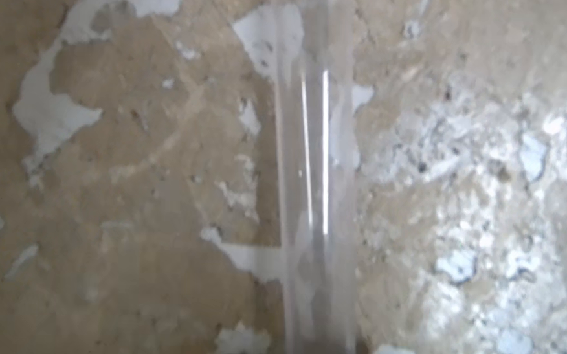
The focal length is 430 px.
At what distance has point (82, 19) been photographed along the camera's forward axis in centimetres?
8.9

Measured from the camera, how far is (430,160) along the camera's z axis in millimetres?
91

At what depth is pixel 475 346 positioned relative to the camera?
9.9cm

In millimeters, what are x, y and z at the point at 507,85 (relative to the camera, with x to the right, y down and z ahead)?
(46, -18, 87)

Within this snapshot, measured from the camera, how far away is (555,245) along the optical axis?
0.09 m

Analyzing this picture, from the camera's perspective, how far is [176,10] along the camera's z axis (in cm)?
8.8

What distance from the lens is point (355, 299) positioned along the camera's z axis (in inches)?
3.87

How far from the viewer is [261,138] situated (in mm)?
92

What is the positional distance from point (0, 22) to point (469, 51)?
0.10 meters

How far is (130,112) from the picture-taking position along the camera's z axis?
0.304 feet

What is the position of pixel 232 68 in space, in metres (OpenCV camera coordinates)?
(-0.010, -0.021, 0.090)

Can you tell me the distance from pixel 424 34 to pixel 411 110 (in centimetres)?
1.5

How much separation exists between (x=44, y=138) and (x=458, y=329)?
9.8cm

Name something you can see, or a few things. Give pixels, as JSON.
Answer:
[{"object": "clear test tube", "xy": [305, 160]}]
